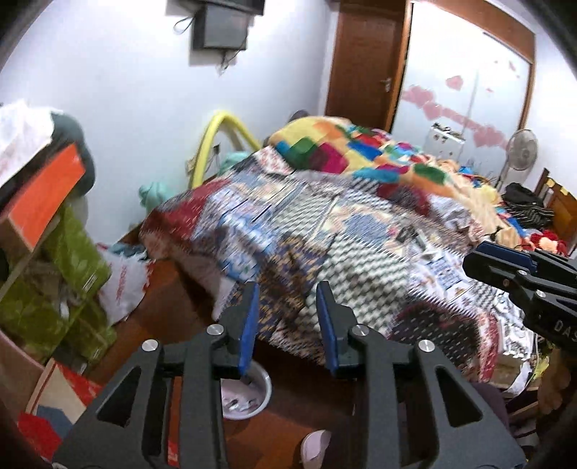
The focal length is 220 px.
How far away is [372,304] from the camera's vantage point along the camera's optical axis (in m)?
0.424

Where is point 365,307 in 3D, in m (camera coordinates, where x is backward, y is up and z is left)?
(-0.426, -0.155, -0.159)

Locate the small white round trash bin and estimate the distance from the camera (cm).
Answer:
(258, 395), 55.9 cm

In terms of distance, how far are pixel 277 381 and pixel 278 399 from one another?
0.229ft

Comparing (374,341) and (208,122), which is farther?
(208,122)

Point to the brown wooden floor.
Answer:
[173,307]

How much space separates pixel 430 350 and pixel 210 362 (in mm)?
75

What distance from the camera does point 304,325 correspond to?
1.416 ft

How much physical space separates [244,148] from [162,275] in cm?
119.3

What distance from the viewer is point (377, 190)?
744 mm

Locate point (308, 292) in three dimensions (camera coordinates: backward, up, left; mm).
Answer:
(-428, -118, -38)

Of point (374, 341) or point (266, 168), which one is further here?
point (266, 168)

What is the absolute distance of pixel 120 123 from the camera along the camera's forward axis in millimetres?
695

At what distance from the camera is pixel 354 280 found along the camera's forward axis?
43.8cm

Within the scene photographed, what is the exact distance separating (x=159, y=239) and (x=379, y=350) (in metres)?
0.647

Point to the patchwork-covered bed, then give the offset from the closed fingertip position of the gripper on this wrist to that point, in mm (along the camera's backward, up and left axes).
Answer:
[361, 245], offset (-362, 5, -166)

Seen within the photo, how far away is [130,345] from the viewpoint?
62.1 cm

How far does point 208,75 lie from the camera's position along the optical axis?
1.009 m

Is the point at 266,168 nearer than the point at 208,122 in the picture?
Yes

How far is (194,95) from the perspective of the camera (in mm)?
1003
